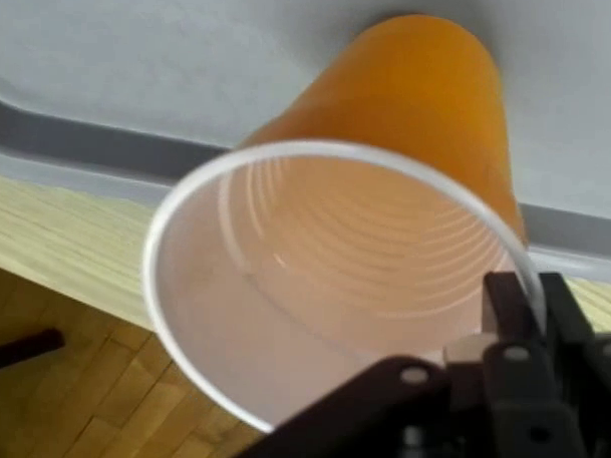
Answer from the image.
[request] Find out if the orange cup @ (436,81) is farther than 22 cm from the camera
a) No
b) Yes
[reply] a) No
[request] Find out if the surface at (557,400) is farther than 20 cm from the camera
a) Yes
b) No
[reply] b) No
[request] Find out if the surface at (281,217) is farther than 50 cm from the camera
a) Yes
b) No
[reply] b) No
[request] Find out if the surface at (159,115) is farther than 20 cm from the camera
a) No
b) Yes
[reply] b) Yes
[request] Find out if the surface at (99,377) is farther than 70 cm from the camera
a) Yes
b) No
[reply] a) Yes
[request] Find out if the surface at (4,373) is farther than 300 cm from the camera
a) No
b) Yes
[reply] a) No
